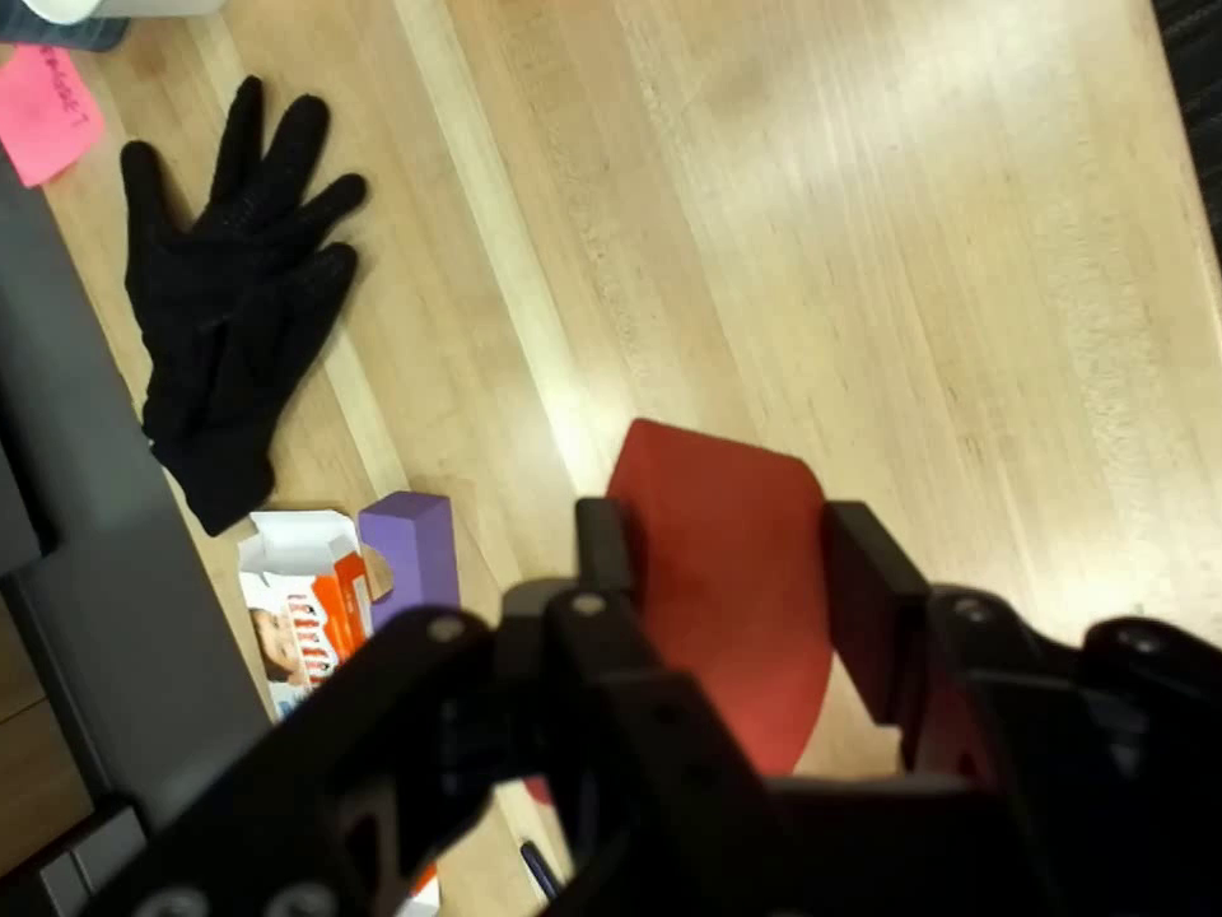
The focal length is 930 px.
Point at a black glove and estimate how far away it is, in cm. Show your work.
Position in the image: (222, 320)
Opposite edges: (240, 86), (257, 507)
Span in the image = √((257 - 240)² + (507 - 86)²) = 421 px
Physical span ≈ 24.8 cm
Depth = focal length · physical span / span in the image = 930 · 24.8 / 421 = 54.8 cm
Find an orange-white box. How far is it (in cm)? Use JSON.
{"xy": [311, 610], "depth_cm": 57.7}
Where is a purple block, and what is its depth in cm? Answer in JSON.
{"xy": [430, 549], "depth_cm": 51.9}
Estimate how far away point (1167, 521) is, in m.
0.370
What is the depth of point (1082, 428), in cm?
37.3
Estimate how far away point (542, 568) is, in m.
0.519
